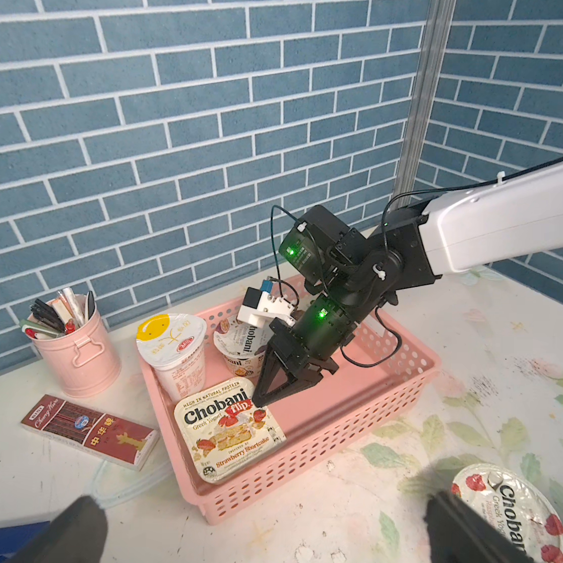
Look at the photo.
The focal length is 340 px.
In 3D, how far are the fingertips from the pink basket at (393,395), in cm? 36 centimetres
What's the z-distance of the round Chobani cup at (238,345) from the camera, in cm? 49 centimetres
What's the sideways correction so the jaws line up with the round Chobani cup at (238,345), in cm? left: 4 centimetres
